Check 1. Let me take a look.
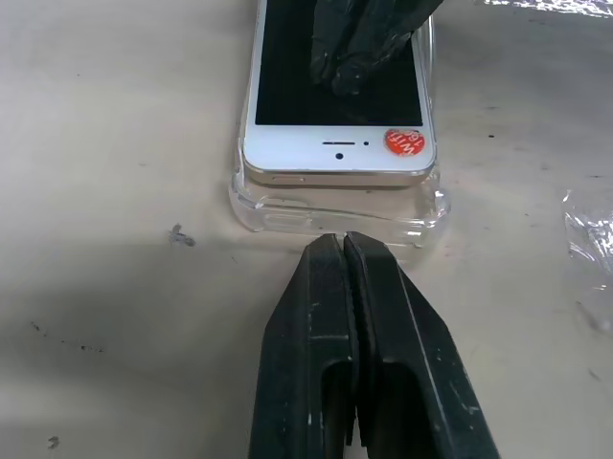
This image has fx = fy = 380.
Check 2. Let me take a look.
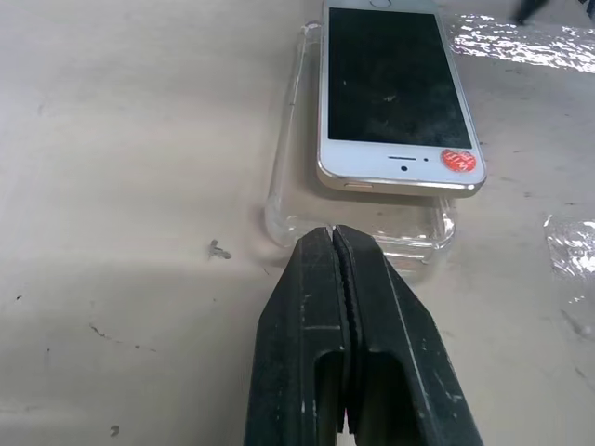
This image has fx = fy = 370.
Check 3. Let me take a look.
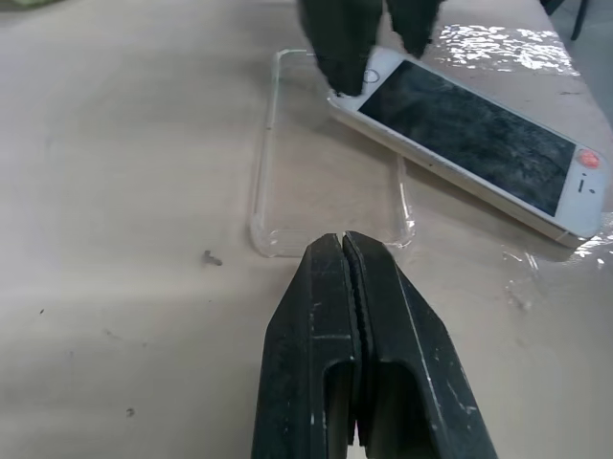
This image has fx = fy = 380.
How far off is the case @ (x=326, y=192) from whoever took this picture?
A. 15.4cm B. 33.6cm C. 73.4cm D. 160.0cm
A
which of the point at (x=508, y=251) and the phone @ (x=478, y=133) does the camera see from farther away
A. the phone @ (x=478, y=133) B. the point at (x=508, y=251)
A
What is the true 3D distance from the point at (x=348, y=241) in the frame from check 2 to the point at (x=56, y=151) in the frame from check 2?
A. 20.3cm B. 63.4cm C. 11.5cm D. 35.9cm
C
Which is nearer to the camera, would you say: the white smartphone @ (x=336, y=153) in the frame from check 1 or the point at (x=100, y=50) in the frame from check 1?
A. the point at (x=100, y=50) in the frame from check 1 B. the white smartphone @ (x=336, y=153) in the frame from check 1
B
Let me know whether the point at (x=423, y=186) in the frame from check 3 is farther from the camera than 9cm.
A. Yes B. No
A
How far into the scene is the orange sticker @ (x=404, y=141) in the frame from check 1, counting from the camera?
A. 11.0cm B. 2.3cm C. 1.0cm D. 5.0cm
A
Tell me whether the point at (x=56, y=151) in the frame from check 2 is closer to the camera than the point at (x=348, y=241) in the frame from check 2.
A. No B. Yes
A
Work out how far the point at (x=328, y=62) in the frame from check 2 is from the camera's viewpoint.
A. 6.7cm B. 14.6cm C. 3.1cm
B
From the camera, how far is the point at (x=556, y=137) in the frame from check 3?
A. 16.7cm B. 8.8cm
A
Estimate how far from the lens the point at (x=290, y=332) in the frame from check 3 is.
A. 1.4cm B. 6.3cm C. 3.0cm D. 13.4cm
B
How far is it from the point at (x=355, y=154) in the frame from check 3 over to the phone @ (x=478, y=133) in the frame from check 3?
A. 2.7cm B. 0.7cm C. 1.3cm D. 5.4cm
D
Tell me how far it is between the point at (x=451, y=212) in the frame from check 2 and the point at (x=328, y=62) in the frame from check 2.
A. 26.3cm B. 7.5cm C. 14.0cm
B
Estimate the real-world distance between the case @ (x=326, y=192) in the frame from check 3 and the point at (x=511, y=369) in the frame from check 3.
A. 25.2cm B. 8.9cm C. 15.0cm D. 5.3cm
B
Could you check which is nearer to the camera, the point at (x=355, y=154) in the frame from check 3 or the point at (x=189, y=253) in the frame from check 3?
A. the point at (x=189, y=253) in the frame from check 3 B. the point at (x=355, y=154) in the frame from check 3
A
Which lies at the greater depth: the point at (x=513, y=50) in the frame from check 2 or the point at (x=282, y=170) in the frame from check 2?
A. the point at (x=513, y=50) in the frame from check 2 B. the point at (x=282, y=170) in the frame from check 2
A
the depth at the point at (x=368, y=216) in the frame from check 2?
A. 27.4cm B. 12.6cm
B
